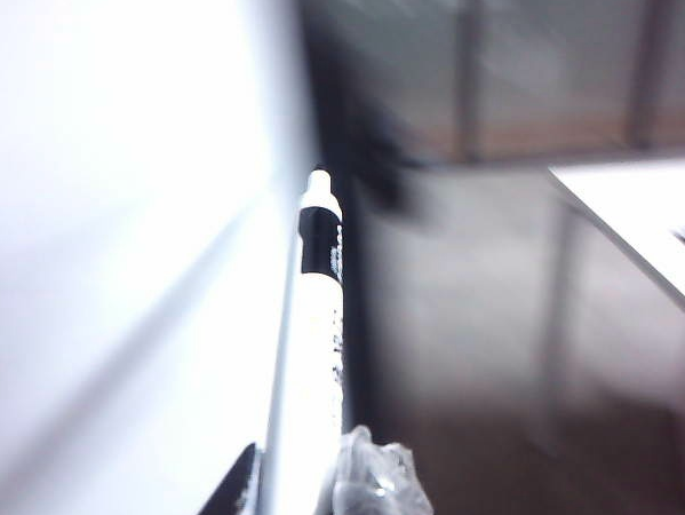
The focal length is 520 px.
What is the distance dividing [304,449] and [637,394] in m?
1.629

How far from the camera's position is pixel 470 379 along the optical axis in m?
1.517

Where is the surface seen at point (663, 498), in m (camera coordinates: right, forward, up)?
(0.746, 1.198, -0.559)

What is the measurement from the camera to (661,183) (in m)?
0.978

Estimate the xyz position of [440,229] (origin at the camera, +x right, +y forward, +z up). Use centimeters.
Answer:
(42.5, 223.6, 12.1)

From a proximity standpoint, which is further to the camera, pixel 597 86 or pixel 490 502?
pixel 597 86

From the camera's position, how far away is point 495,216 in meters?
2.302

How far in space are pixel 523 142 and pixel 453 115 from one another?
406 mm

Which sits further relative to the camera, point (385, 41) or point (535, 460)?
point (385, 41)

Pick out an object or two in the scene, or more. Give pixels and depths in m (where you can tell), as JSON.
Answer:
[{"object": "whiteboard", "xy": [118, 206]}, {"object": "marker pen", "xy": [317, 323], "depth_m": 0.111}]

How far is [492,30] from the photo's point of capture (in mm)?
2368

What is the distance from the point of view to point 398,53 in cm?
239.7

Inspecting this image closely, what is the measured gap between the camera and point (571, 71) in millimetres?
2483

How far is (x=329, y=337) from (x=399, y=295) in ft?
5.780

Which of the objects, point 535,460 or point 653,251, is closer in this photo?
point 653,251

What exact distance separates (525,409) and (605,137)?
182.2 cm

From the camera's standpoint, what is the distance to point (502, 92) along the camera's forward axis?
2.517m

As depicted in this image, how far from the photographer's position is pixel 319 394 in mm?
100
